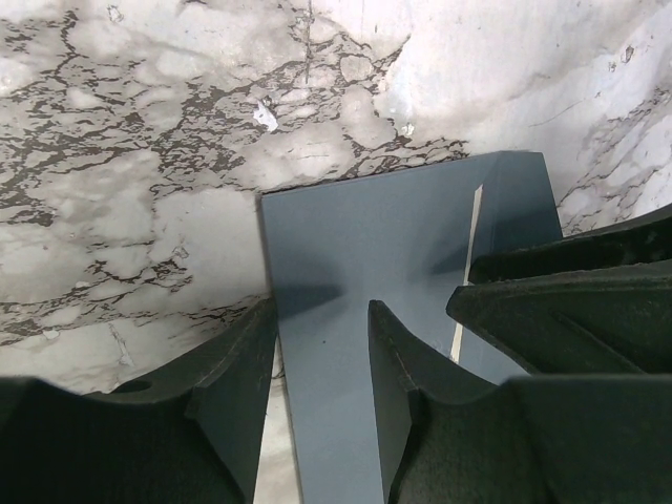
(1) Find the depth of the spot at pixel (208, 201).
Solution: around 13 centimetres
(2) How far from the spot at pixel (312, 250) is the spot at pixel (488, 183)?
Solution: around 9 centimetres
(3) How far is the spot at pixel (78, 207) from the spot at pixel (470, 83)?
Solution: around 14 centimetres
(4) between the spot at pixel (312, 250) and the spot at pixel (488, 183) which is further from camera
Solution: the spot at pixel (488, 183)
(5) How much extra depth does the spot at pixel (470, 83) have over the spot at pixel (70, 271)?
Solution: around 4 centimetres
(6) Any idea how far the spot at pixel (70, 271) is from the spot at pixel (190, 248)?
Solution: around 3 centimetres
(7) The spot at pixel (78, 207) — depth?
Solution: around 11 centimetres
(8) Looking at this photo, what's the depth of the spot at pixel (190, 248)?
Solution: around 13 centimetres
